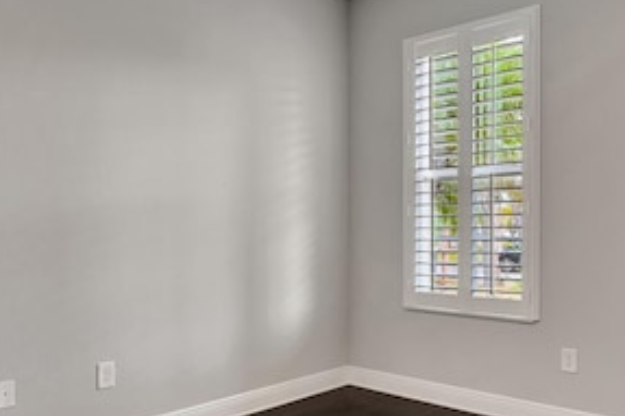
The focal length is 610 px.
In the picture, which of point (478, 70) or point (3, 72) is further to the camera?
point (478, 70)

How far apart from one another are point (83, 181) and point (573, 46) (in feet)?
8.56

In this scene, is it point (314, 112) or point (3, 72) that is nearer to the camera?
point (3, 72)

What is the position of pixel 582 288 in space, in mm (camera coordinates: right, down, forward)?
(1450, 436, 3188)

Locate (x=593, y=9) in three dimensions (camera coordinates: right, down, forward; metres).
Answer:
(1.48, -1.03, 3.20)

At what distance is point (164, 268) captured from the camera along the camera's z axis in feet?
10.8

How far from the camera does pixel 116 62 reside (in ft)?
10.3

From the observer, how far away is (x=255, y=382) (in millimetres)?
3703

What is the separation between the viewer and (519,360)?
11.2 feet

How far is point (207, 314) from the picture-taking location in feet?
11.4

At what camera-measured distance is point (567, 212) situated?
3263 millimetres

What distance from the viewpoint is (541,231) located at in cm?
335

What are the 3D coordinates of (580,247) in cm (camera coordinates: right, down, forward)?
(144, 22, 321)

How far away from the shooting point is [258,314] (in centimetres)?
373

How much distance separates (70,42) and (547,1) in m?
2.48

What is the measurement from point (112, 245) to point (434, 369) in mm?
2098

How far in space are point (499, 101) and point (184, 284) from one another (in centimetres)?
208

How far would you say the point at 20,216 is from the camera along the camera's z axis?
277 centimetres

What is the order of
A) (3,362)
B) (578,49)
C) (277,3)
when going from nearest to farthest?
(3,362), (578,49), (277,3)

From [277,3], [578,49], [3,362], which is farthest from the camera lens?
[277,3]

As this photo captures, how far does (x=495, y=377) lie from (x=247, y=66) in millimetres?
2372

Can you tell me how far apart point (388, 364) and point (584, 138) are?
1915mm

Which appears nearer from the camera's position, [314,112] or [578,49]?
[578,49]
